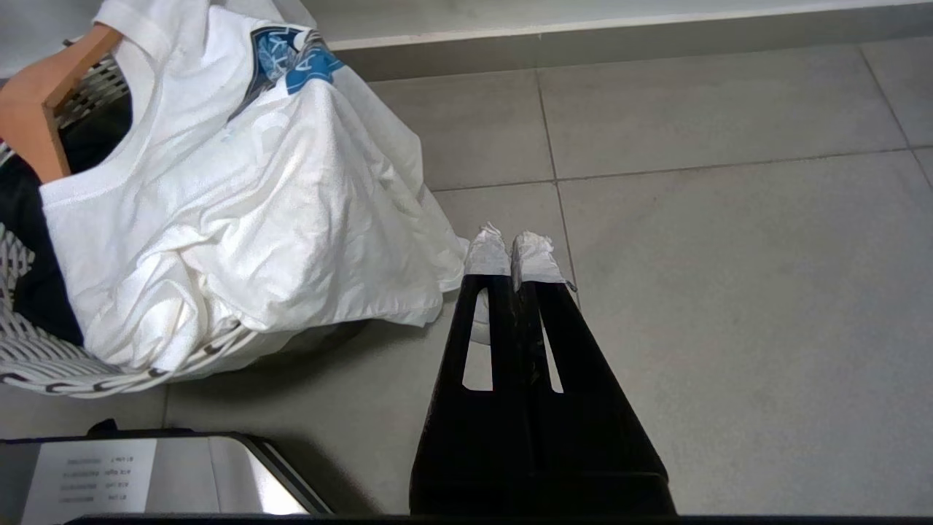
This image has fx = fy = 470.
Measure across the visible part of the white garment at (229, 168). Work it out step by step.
Real size ~ 33.8 cm
Opposite edges: (43, 202), (415, 135)
Size in the image = sqrt((415 - 43)**2 + (202 - 135)**2) = 378 px
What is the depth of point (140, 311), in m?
0.36
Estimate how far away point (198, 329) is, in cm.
35.4
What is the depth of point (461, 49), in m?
0.82
